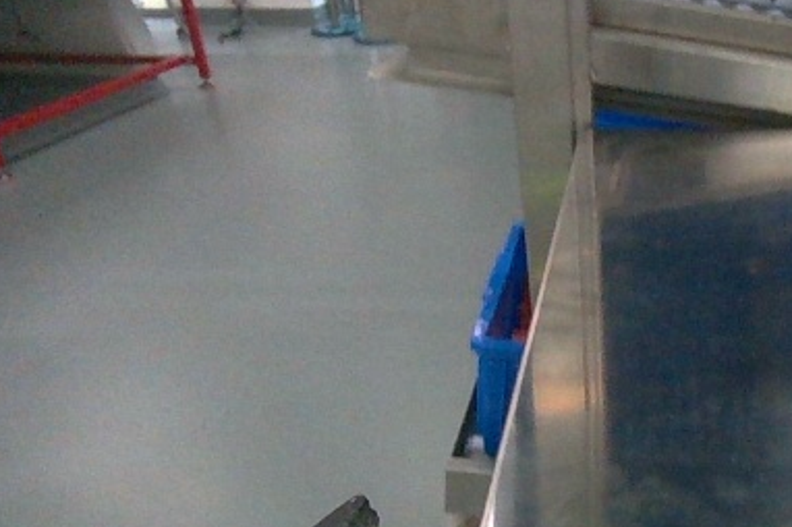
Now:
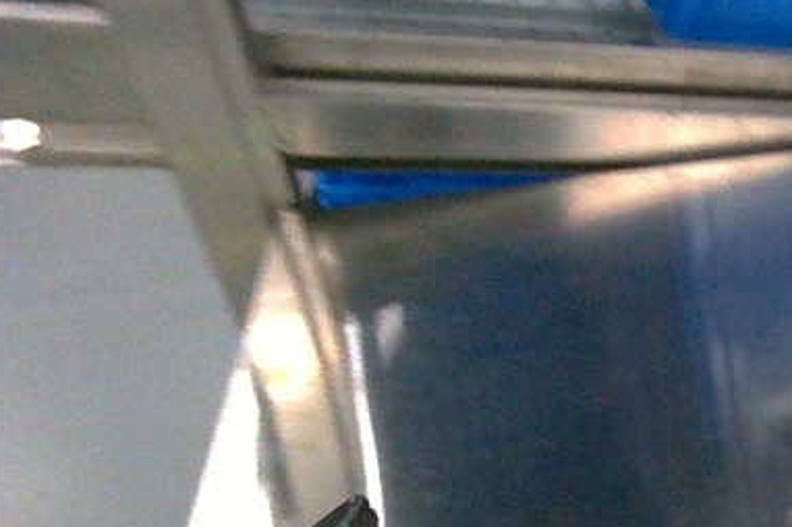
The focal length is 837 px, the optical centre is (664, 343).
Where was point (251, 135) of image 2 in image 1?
[576, 66]
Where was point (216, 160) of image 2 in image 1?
[547, 80]
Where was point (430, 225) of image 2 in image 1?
[701, 144]
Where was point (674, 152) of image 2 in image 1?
out of view
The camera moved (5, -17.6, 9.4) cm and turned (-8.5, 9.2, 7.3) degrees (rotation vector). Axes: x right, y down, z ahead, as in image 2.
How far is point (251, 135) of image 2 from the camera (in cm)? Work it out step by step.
Same point in image 1: (576, 66)
Lens distortion: small
Without the rotation = (576, 66) rotated by (8.5, -9.2, -7.3) degrees = (379, -69)
Shift in y = -69 − 135 = -204 px
Pixels from centre = -69 − 343 = -412 px
Depth = (focal length × move down − pixels from centre × move ahead) / shift = (837 × (-17.6) − (-412) × 9.4) / (-204) = (-14731.2 − (-3872.8)) / (-204) = -10858.4 / (-204) = 53.2 cm
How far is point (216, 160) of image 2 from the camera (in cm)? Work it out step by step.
Same point in image 1: (547, 80)
Lens distortion: small
Without the rotation = (547, 80) rotated by (8.5, -9.2, -7.3) degrees = (349, -50)
Shift in y = -50 − 160 = -210 px
Pixels from centre = -50 − 343 = -393 px
Depth = (focal length × move down − pixels from centre × move ahead) / shift = (837 × (-17.6) − (-393) × 9.4) / (-210) = (-14731.2 − (-3694.2)) / (-210) = -11037 / (-210) = 52.6 cm
